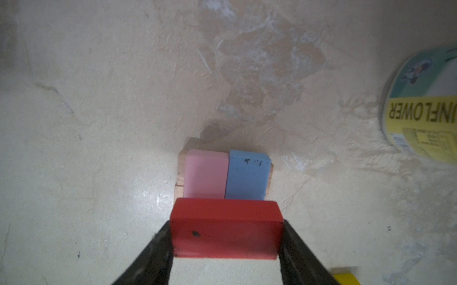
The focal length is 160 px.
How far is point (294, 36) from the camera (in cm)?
12.2
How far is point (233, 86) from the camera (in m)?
0.128
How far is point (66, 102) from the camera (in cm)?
12.7
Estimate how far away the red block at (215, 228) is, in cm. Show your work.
True size ~ 6.0 cm
Opposite edges: (170, 227), (282, 230)
Size in the image = sqrt((282 - 170)**2 + (230 - 227)**2) = 112 px
Distance from the camera = focal length * true size / size in the image = 160 * 6.0 / 112 = 8.6 cm
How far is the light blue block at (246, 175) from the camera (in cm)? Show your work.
True size ~ 2.8 cm
Opposite edges: (227, 174), (268, 178)
Size in the image = sqrt((268 - 227)**2 + (178 - 174)**2) = 41 px
Distance from the camera = focal length * true size / size in the image = 160 * 2.8 / 41 = 10.9 cm
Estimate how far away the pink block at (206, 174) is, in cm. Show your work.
True size ~ 2.9 cm
Opposite edges: (184, 173), (226, 176)
Size in the image = sqrt((226 - 184)**2 + (176 - 173)**2) = 42 px
Distance from the camera = focal length * true size / size in the image = 160 * 2.9 / 42 = 11.0 cm
